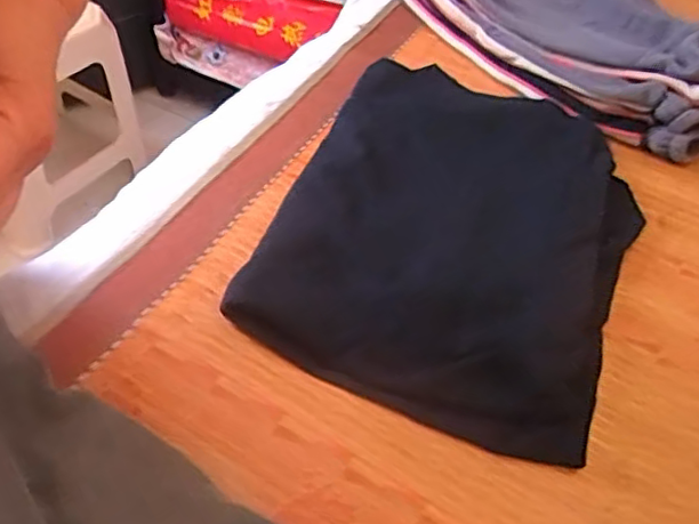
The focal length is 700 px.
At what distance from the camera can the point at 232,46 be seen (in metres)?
1.22

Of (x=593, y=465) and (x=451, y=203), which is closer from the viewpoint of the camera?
(x=593, y=465)

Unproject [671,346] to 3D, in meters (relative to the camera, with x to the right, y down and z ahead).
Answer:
(0.224, 0.058, 0.518)

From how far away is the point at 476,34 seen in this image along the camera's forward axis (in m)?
0.73

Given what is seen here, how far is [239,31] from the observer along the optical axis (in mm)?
1188

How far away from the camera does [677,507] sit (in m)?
0.45

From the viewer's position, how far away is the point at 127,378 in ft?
1.43

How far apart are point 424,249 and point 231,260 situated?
144mm

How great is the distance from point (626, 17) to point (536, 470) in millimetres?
546

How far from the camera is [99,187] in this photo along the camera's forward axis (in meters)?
1.17

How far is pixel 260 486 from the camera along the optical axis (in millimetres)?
409

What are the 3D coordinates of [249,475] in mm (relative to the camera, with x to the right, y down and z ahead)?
(-60, 124, 413)

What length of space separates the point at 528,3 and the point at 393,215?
0.37 m

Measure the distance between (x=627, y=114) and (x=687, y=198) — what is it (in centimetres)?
9.0

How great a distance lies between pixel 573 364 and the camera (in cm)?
46.4

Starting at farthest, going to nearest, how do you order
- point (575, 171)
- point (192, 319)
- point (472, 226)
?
point (575, 171)
point (472, 226)
point (192, 319)

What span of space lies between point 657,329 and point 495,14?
0.38 m

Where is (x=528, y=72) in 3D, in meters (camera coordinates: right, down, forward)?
(0.170, -0.184, 0.681)

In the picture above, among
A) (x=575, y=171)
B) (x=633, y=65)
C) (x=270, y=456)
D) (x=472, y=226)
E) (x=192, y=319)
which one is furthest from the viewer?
(x=633, y=65)

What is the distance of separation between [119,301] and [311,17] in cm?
78.1

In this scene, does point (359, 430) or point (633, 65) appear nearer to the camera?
point (359, 430)

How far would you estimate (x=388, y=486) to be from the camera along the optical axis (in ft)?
1.39
